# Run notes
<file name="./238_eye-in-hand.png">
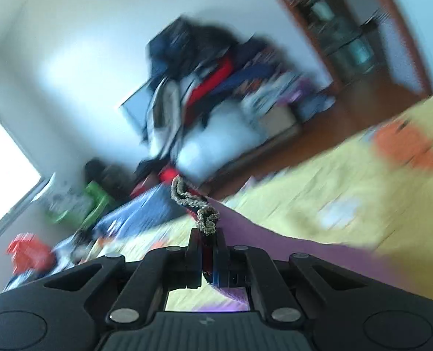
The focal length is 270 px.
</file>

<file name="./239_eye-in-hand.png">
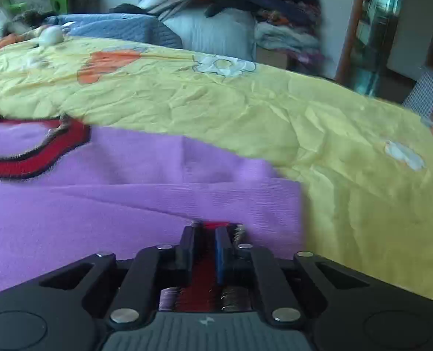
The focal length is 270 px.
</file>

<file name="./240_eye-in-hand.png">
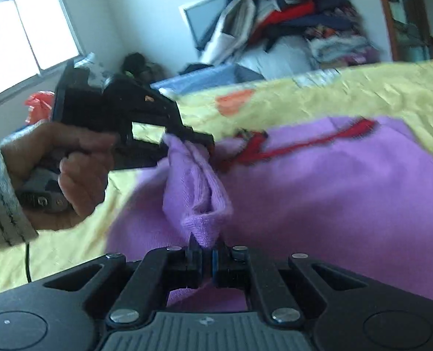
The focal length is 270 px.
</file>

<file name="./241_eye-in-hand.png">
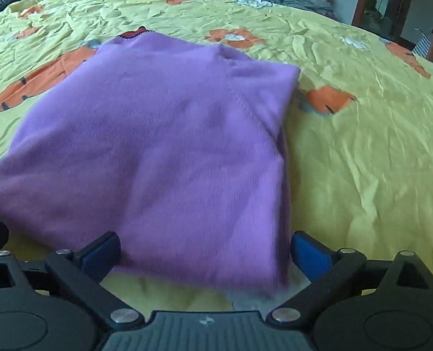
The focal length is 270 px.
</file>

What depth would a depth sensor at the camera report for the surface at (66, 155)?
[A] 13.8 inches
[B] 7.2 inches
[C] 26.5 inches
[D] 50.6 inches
B
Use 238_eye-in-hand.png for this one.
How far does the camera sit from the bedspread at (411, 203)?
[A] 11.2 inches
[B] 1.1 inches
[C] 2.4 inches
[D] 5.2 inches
A
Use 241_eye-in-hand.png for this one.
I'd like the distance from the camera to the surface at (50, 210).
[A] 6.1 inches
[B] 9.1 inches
A
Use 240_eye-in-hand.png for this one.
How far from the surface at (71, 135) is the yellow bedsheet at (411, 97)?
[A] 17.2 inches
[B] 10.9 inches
A
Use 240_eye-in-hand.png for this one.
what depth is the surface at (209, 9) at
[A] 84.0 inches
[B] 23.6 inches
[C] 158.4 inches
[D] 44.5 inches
A
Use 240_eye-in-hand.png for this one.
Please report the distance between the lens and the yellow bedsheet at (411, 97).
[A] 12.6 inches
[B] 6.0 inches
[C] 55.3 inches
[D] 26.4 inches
A
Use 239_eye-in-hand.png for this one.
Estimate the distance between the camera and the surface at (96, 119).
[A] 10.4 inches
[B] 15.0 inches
A
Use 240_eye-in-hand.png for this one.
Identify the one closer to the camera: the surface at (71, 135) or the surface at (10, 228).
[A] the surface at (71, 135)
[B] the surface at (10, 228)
B
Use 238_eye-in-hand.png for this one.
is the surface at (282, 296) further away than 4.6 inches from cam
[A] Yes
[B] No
B
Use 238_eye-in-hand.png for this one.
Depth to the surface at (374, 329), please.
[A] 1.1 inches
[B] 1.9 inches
B
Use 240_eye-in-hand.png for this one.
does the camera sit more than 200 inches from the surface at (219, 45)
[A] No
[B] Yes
A
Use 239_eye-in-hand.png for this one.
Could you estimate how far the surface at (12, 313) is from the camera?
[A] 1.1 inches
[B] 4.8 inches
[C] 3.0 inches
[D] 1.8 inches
D
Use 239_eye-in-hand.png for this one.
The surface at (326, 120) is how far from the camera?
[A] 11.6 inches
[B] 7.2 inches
A
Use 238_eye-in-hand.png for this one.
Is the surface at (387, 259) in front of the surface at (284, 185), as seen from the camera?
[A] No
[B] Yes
B
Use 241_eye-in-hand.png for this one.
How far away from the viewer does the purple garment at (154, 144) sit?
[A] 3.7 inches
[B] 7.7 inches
B
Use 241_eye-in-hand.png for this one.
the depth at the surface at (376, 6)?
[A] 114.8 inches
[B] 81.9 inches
A
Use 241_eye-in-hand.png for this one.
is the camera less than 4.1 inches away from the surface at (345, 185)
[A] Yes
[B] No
B
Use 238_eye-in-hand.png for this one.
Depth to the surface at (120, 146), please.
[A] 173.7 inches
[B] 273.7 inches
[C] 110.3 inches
C
